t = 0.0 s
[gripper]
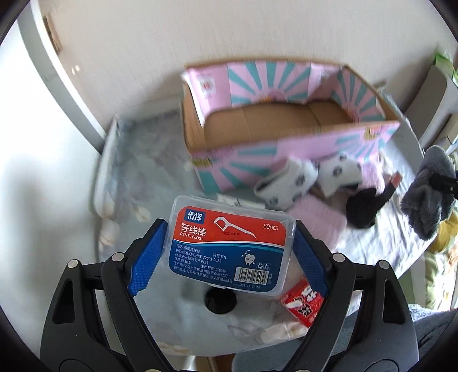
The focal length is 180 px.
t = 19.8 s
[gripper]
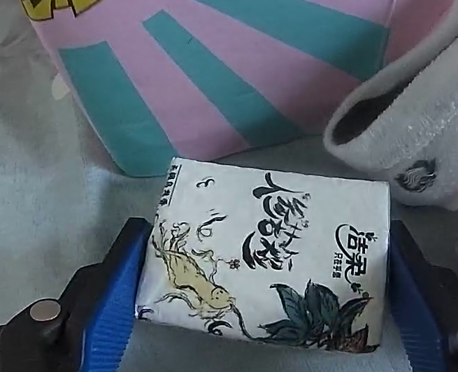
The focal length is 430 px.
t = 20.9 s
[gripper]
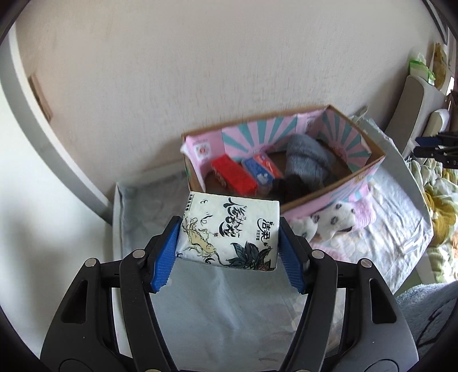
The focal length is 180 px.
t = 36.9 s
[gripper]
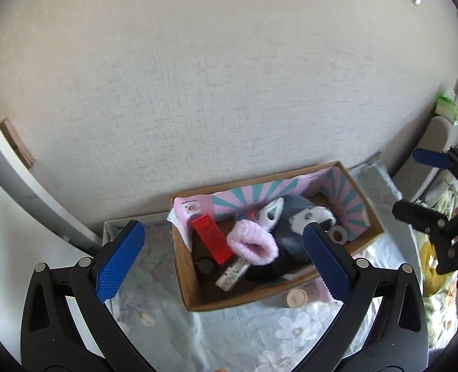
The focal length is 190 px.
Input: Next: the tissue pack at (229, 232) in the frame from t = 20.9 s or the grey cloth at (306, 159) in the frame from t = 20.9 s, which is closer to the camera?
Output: the tissue pack
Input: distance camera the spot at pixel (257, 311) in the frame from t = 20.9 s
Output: 21.2 cm
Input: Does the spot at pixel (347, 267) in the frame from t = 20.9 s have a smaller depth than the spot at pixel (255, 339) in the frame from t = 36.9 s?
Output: yes
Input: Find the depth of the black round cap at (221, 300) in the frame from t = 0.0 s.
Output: 18.2 cm
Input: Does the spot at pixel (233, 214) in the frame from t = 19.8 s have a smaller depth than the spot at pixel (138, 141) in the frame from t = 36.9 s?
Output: yes
